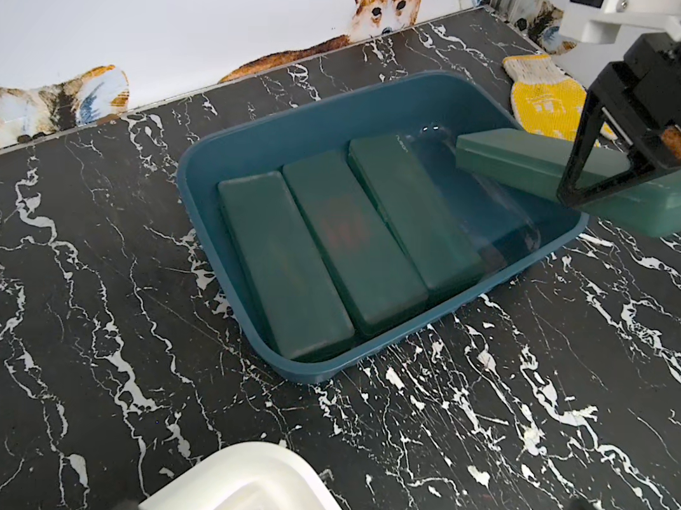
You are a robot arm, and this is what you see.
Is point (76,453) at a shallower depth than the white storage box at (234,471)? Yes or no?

no

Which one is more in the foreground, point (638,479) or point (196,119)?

point (638,479)

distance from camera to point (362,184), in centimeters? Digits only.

46.1

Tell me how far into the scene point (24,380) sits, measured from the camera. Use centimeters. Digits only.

35.1

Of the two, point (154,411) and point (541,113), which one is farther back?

point (541,113)

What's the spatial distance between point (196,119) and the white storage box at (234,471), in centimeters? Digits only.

39.9

